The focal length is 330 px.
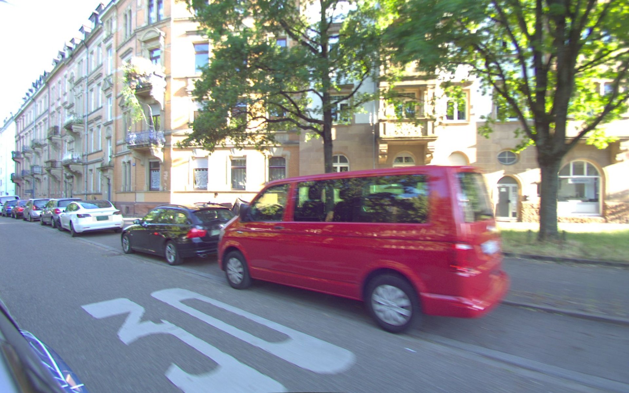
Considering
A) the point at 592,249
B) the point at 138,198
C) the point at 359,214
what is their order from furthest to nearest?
the point at 138,198, the point at 592,249, the point at 359,214

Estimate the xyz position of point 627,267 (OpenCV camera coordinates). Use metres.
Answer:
(6.27, 1.37, 6.44)

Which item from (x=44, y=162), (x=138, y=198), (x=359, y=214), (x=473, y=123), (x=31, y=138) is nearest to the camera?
(x=359, y=214)

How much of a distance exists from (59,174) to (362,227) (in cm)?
4457

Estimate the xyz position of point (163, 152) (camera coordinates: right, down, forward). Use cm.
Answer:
(-959, -276, 2147)

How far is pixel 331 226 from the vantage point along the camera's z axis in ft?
14.1

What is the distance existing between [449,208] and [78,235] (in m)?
14.7

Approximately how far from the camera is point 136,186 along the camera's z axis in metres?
22.6

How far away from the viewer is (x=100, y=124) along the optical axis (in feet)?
93.2

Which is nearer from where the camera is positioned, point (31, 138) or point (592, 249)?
point (592, 249)

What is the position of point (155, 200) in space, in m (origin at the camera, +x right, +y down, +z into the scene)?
(-10.29, 0.32, 21.75)

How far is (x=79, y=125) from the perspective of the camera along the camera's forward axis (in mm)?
31065

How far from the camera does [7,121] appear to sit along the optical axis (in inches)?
2724

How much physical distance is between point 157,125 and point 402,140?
16.1 meters

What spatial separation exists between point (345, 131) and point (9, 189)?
250 feet

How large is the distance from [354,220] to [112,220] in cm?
1318

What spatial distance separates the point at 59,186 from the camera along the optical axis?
38918 millimetres

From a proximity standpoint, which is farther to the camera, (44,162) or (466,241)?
(44,162)

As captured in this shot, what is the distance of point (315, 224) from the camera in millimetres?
4503

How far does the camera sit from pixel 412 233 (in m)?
3.60

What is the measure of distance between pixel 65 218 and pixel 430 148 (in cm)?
1805

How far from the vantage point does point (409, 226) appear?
11.9ft

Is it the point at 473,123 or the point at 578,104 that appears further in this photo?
the point at 473,123
